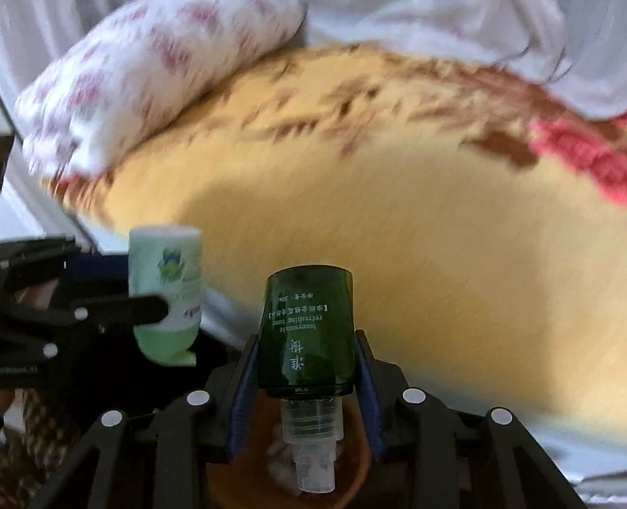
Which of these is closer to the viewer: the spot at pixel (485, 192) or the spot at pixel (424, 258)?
the spot at pixel (424, 258)
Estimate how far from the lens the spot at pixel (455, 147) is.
approximately 11.4 inches
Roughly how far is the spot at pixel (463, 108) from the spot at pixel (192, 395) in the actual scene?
approximately 16.9 inches
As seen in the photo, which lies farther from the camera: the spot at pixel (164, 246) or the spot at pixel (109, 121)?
the spot at pixel (109, 121)
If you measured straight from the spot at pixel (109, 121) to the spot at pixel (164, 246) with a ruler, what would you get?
approximately 12.4 inches
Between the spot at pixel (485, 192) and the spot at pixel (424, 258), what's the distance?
approximately 4.4 inches
